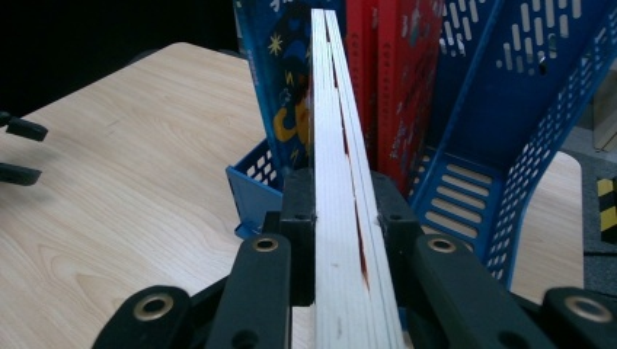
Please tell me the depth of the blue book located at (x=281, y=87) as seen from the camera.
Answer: About 10.9 in
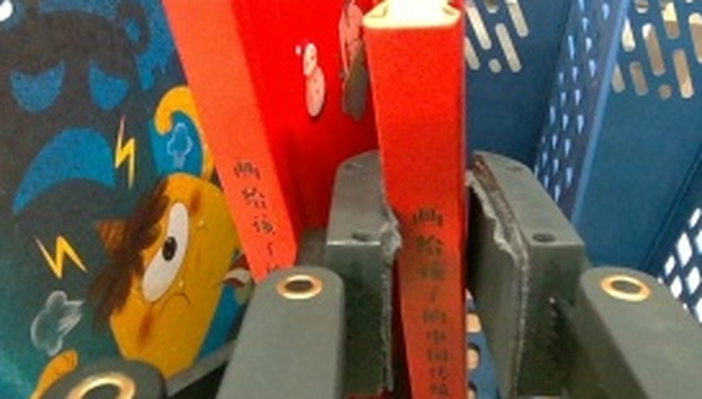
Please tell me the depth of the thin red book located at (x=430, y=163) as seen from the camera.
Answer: About 2.8 in
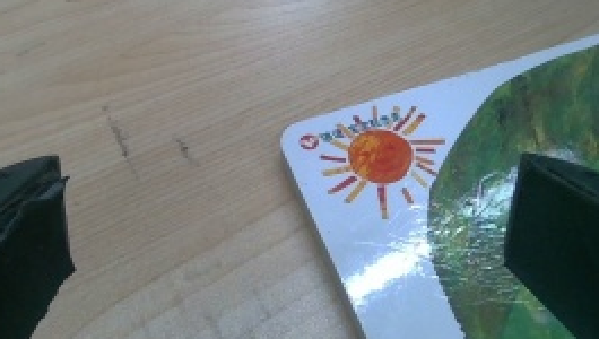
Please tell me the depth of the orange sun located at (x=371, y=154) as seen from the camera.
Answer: About 7.0 in
